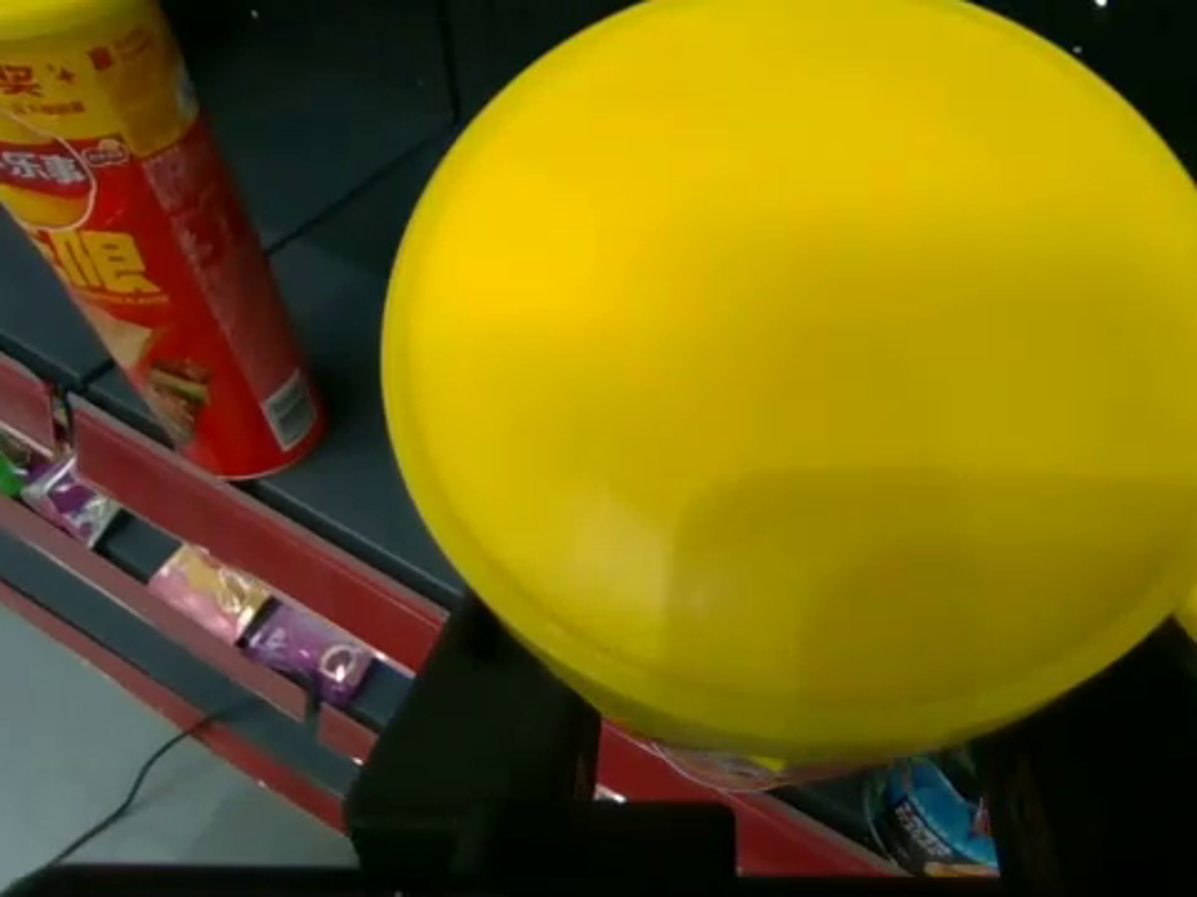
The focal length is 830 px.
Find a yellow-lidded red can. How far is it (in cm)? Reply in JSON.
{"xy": [51, 75], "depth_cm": 21.8}
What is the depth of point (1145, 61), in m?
0.349
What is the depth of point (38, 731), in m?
1.106
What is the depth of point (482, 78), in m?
0.527
